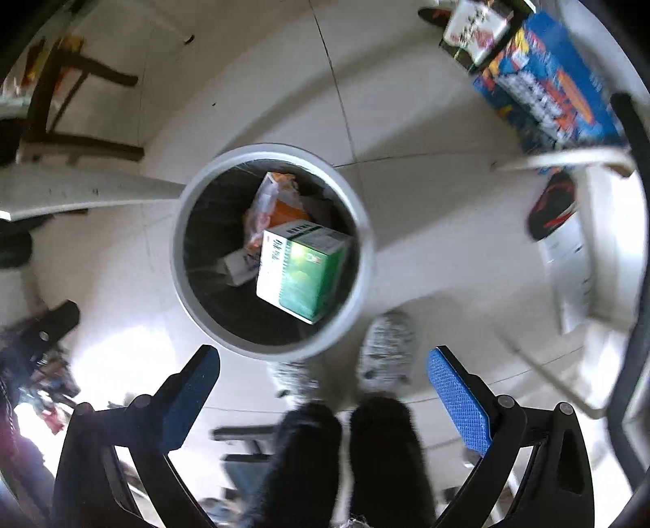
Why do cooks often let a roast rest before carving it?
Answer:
Resting helps the meat hold on to its juices when it is cut.
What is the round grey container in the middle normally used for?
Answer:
Holding rubbish
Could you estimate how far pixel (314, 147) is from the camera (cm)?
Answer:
46.6 cm.
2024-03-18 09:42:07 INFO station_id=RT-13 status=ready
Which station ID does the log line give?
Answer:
RT-13
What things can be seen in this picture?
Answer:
There is a bin with a green and white box and an orange wrapper in it, a person's legs and shoes, a blue package, a wooden chair and a black gripper.
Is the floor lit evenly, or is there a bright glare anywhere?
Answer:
Bright glare on the left
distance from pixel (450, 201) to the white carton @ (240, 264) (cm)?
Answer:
42.2 cm.
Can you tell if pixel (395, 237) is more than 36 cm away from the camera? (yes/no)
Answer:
Yes.
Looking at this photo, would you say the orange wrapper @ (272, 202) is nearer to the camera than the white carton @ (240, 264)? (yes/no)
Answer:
Yes.
